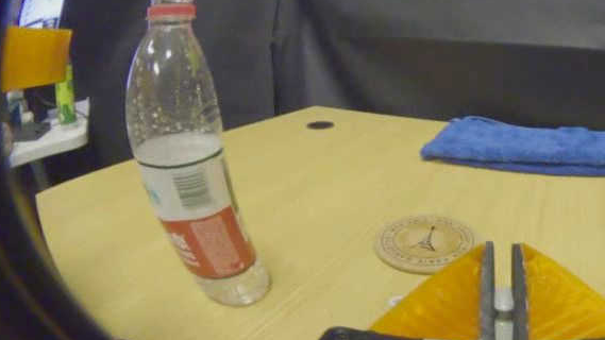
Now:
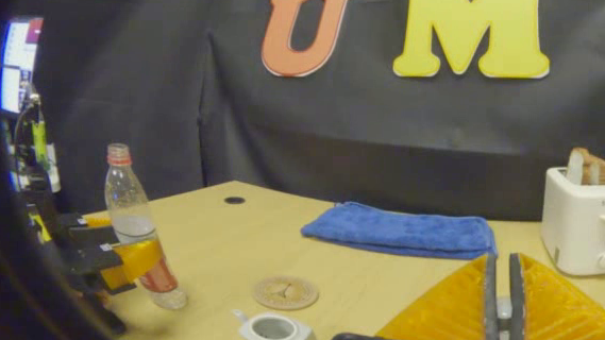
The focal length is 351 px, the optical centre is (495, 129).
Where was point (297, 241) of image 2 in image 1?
[417, 166]
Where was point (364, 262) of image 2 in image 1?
[517, 180]
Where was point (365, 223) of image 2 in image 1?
[503, 138]
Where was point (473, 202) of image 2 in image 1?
out of view
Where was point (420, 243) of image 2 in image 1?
[580, 157]
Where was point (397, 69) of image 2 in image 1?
out of view
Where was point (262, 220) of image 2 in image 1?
[360, 145]
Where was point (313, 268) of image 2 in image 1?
[454, 198]
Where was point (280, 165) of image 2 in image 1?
[373, 82]
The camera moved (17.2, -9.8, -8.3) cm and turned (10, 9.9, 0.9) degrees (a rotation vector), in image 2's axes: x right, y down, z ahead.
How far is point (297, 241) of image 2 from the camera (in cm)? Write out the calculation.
Same point in image 1: (417, 166)
Lens distortion: too large to triangulate
Depth ≈ 54.9 cm
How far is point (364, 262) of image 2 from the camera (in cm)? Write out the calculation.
Same point in image 1: (517, 180)
Lens distortion: too large to triangulate
Depth ≈ 51.3 cm
